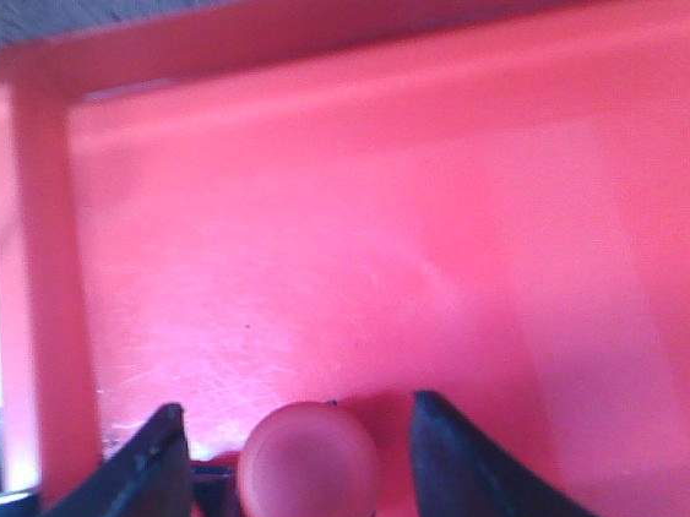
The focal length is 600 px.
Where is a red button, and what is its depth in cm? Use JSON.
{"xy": [310, 472], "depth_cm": 16.0}
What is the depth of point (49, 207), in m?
0.25
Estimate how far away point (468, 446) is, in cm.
9.1
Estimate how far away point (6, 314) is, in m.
0.23
